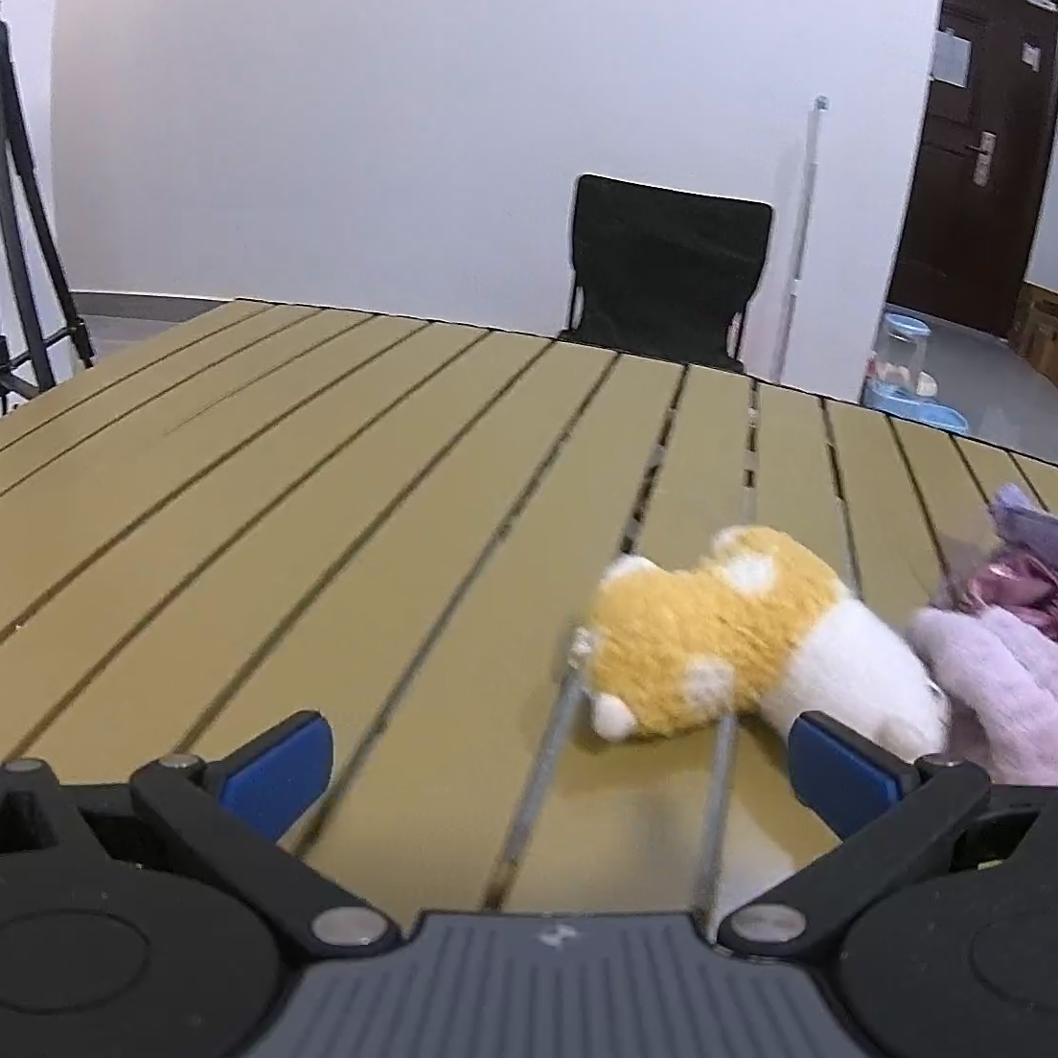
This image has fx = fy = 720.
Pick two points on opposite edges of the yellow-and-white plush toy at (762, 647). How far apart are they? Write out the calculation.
True size ≈ 6.8 cm
Edge pixels: (758, 711), (771, 529)
Size in pixels = √((771 - 758)² + (711 - 529)²) = 182 px
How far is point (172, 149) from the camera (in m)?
1.804
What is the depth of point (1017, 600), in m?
0.297
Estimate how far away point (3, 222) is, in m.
0.485
